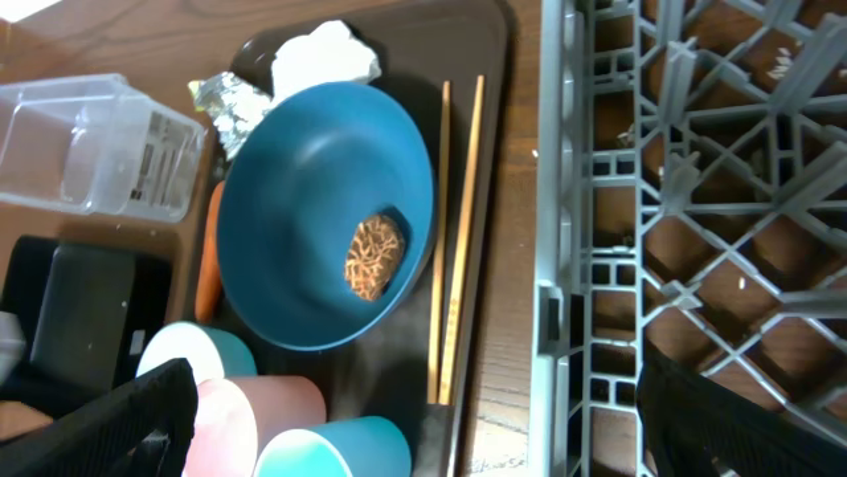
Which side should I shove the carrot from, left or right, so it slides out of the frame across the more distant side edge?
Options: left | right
left
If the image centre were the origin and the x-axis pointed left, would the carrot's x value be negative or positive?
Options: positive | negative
positive
